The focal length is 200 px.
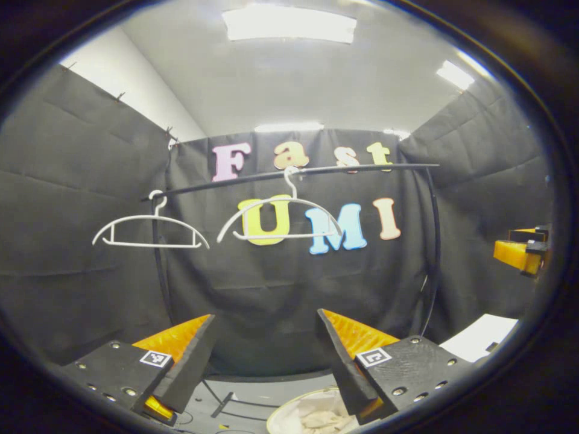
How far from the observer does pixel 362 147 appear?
120.2 centimetres

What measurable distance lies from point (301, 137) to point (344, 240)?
2.813 feet

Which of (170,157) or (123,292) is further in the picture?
(170,157)

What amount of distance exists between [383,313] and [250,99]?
3014 millimetres

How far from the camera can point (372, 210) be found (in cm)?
108.1

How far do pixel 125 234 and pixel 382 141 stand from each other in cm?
175.5

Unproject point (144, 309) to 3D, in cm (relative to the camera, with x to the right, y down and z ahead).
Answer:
(-73.3, 55.6, 67.9)

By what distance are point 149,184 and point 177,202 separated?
232mm

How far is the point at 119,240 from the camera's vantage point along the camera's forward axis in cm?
64.8

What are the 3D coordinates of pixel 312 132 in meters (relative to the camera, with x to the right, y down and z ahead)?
(0.182, -0.698, 1.282)

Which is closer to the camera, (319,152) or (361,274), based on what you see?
(361,274)

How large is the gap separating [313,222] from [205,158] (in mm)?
904

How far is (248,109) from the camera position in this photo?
2.40 meters

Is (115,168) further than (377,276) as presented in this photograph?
No

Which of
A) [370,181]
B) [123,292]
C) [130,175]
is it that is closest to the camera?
[123,292]

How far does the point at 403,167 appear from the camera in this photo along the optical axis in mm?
456

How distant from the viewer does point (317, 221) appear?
3.581ft

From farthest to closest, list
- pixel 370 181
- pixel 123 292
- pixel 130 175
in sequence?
pixel 370 181 > pixel 130 175 > pixel 123 292

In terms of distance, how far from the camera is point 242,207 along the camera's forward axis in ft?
3.67

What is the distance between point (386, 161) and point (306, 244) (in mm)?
841

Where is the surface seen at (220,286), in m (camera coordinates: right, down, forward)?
(-0.375, 0.440, 0.960)

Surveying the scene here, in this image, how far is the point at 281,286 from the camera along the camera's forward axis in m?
0.99

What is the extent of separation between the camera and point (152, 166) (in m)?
1.00
